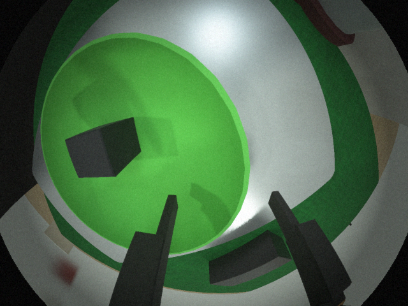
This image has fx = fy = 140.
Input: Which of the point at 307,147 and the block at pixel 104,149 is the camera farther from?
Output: The point at 307,147
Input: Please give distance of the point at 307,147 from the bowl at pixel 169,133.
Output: Approx. 5.5 inches
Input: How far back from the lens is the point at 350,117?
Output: Approx. 4.1 inches
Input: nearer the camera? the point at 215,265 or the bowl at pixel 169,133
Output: The bowl at pixel 169,133
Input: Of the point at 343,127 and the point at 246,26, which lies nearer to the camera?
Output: The point at 246,26
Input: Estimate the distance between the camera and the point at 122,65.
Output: Approx. 2.6 inches
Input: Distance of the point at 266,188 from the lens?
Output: Approx. 5.3 inches
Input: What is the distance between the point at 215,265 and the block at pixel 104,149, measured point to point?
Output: Approx. 9.7 inches
